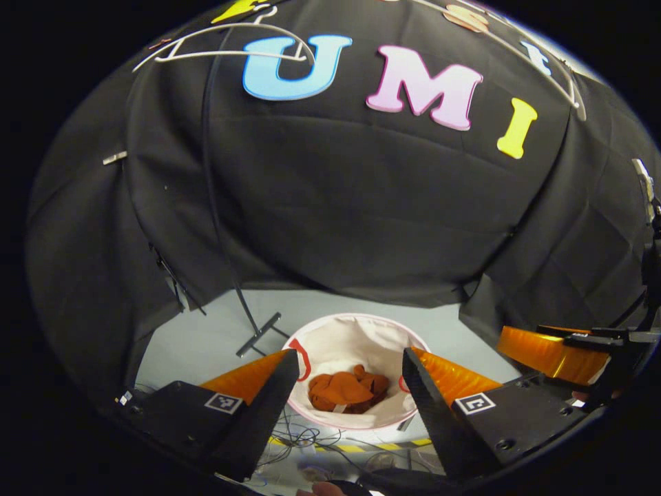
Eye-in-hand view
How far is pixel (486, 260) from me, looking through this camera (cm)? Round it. 90 centimeters
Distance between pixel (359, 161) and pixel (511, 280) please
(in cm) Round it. 93 centimeters
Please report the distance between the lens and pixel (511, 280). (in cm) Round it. 78 centimeters
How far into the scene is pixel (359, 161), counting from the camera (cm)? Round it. 59 centimeters
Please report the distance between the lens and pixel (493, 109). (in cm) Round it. 41 centimeters
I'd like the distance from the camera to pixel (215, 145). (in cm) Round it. 54 centimeters
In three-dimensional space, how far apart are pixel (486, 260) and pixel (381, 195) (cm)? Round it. 70 centimeters
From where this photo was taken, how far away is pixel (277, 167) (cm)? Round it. 61 centimeters
